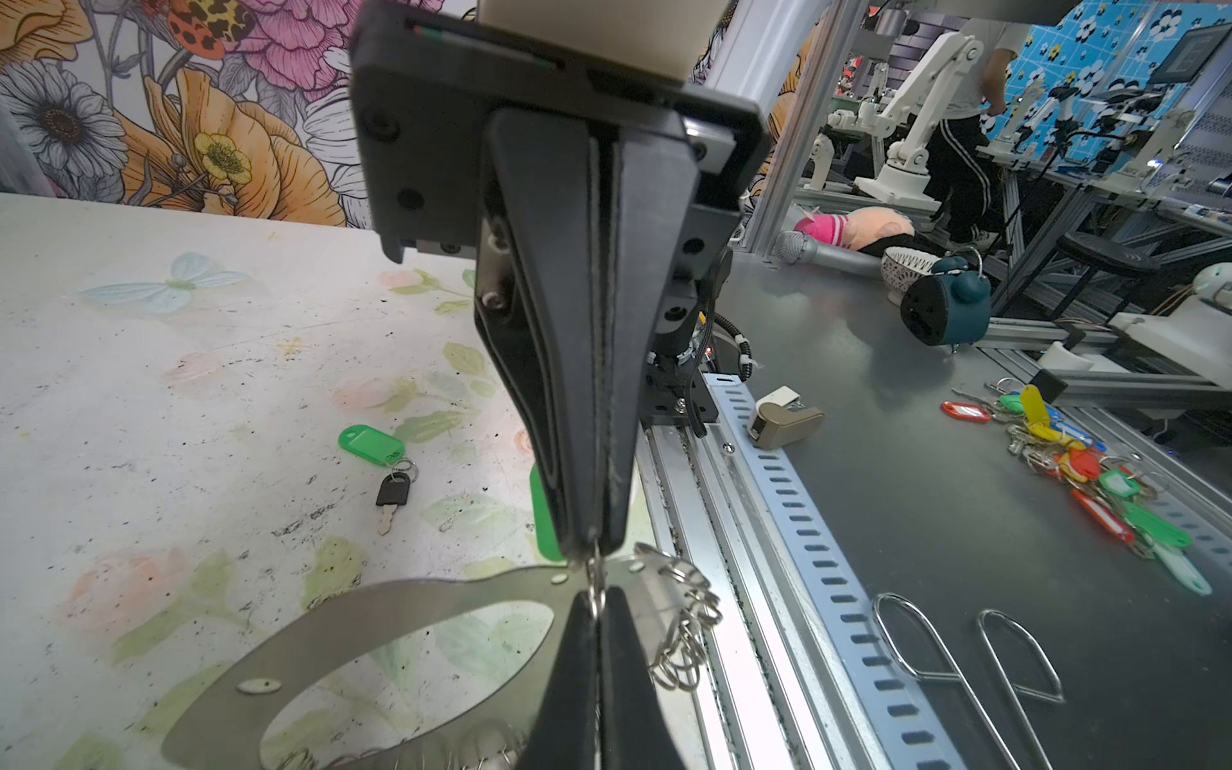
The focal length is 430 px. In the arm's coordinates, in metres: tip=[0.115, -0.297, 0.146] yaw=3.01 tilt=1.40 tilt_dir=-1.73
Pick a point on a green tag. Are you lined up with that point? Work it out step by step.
Green tag: at (369, 444)
Spot straight below the gripper: (603, 616)
Offset right in the image ≈ -0.142 m
Offset up in the image ≈ 0.170 m
Image right, in the arm's axes = (cos(yaw), sin(yaw)) = (cos(3.01), sin(3.01)) = (-0.991, 0.131)
Image up, in the arm's axes = (-sin(yaw), cos(yaw)) = (-0.131, -0.991)
Move = offset right · image right + offset up · image up = -0.142 · (-0.991, 0.131) + 0.170 · (-0.131, -0.991) = (0.118, -0.187) m
Target = tip + move = (0.115, -0.297) + (0.118, -0.187) = (0.233, -0.484) m
Distance to move = √(0.118² + (-0.187)²) = 0.221 m
Lined up (within 0.02 m)? 0.221 ≥ 0.02, so no
